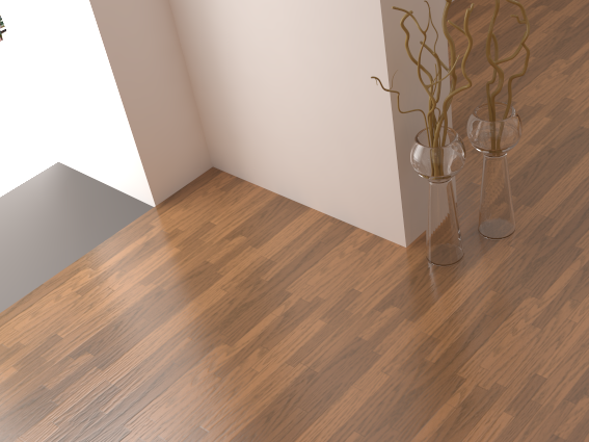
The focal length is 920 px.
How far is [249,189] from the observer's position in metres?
4.12

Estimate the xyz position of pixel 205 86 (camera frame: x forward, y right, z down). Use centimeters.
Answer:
(399, -37, -57)

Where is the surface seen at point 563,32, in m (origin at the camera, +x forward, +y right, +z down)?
(4.83, 1.43, -1.00)

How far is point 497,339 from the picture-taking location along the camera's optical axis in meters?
3.15

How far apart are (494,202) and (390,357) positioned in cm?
76

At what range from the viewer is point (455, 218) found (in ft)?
11.2

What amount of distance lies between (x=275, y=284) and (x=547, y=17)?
2.45 metres

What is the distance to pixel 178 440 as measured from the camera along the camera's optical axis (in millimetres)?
3036

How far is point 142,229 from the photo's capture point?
13.1 ft

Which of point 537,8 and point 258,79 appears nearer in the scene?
point 258,79

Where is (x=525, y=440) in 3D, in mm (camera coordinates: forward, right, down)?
(2791, 717, 683)

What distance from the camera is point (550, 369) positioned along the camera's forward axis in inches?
118

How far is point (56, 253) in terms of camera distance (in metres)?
4.74

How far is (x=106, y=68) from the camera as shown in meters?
3.75

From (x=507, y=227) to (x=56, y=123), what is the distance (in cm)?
212

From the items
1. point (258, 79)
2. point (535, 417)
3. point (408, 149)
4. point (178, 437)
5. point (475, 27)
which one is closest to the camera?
point (535, 417)

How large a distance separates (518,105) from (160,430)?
91.3 inches

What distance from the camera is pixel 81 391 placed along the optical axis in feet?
10.8

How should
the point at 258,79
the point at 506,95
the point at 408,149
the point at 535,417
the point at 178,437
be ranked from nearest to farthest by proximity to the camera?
1. the point at 535,417
2. the point at 178,437
3. the point at 408,149
4. the point at 258,79
5. the point at 506,95

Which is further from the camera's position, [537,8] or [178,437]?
[537,8]

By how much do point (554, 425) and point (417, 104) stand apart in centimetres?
126

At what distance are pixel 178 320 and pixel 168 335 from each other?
79mm

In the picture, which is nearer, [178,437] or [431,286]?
[178,437]
